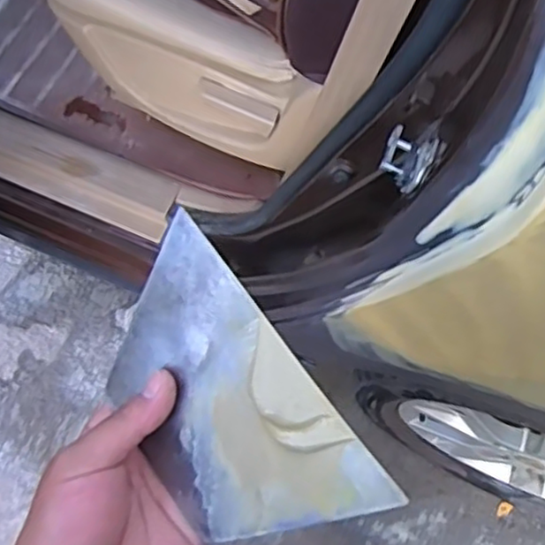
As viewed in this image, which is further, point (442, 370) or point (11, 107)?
point (11, 107)

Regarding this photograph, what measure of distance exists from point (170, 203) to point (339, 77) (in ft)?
1.557

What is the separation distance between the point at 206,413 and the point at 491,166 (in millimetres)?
287

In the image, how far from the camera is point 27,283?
60.88 inches

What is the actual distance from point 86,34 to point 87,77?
341 millimetres

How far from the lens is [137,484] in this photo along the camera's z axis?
37.7 cm

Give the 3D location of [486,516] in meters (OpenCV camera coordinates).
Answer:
(0.409, 0.465, 1.307)

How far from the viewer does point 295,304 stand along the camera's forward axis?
85.6cm

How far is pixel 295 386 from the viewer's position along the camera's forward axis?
0.331m

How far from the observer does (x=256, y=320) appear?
34.5 centimetres

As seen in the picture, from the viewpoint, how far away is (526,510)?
1294mm

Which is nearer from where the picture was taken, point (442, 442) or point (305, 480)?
point (305, 480)

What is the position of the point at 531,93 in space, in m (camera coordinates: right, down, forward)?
(0.171, -0.118, 0.436)

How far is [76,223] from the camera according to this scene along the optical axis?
4.179 ft

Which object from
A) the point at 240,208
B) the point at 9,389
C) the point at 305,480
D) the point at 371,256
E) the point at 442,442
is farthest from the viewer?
the point at 9,389

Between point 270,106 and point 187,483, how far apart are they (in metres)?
0.664

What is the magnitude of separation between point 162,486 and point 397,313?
0.343 m

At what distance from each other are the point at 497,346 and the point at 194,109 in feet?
1.929

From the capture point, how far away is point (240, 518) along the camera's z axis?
357 mm

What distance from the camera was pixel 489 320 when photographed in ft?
1.909

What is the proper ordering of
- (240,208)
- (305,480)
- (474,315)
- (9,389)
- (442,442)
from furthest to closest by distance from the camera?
(9,389) > (442,442) > (240,208) > (474,315) > (305,480)

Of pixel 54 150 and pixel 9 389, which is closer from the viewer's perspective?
pixel 54 150

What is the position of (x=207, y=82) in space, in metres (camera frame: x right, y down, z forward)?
(-0.092, -0.267, 0.940)
